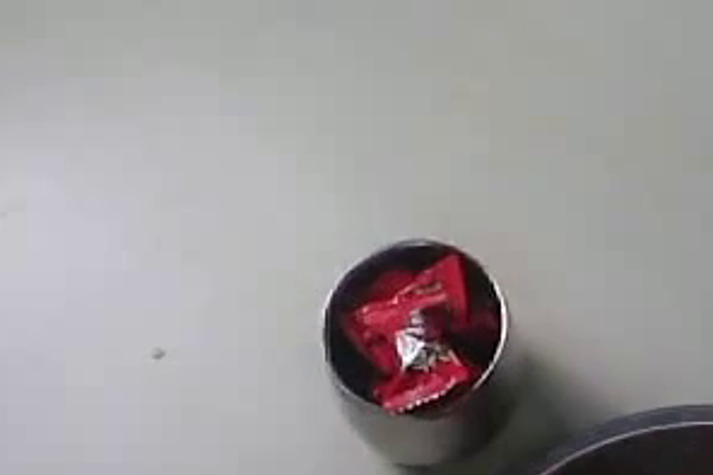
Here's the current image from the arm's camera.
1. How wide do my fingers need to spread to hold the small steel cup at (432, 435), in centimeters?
6.4
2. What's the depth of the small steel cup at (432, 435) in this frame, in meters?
0.413
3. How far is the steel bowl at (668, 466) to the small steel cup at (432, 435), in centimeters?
9.6
